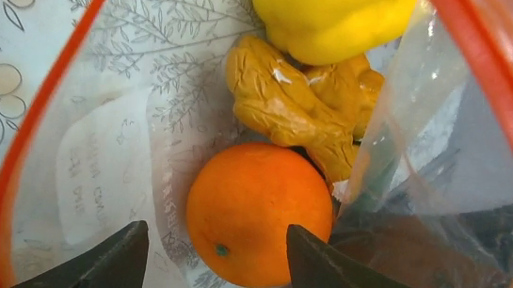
**If this picture were rotated 90 degrees counterclockwise, which of the yellow pepper at column 328, row 8 or the orange ball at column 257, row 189 would be further left?
[1] the orange ball [2] the yellow pepper**
[2] the yellow pepper

**A horizontal line sweeps down the photo from the top edge. Which of the yellow pepper at column 328, row 8 or the orange ball does it touch first?
[1] the yellow pepper [2] the orange ball**
[1] the yellow pepper

